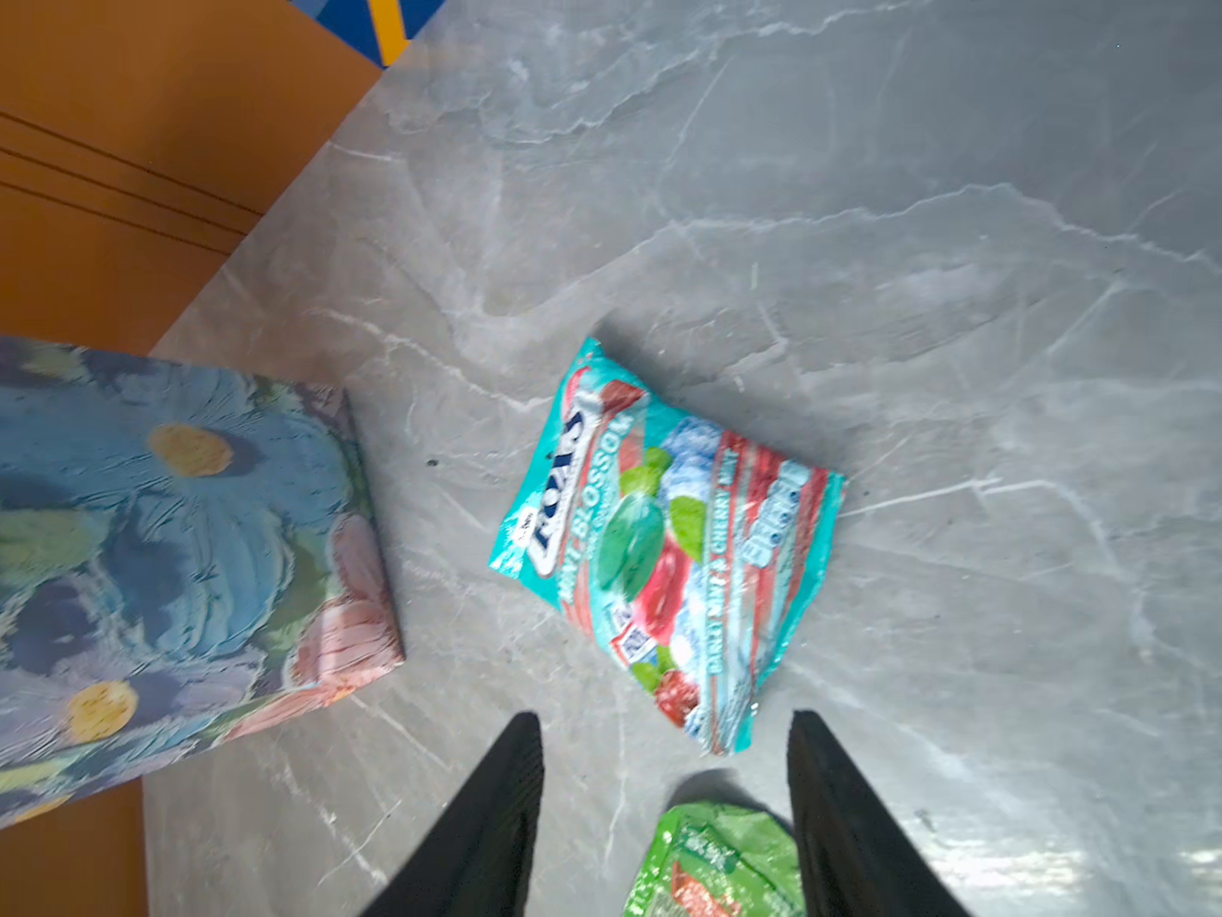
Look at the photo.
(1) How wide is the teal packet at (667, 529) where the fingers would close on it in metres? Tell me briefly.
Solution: 0.115 m or so.
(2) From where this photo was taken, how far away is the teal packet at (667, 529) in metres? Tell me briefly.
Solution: Looks like 0.217 m.
